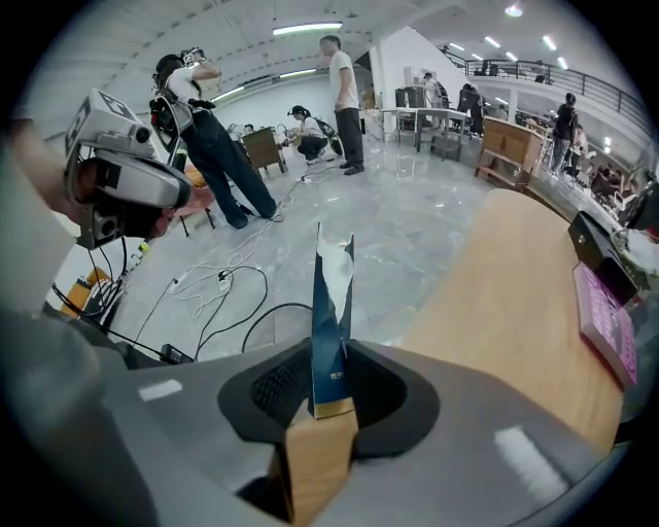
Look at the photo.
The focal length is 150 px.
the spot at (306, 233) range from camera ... 1.06 meters
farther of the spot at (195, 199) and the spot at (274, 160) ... The spot at (274, 160)
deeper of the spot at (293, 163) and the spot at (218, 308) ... The spot at (293, 163)
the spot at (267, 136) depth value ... 1.83 meters
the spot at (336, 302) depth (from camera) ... 0.12 meters
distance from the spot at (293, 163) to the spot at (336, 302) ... 3.29 meters
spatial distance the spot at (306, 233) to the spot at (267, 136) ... 1.98 meters
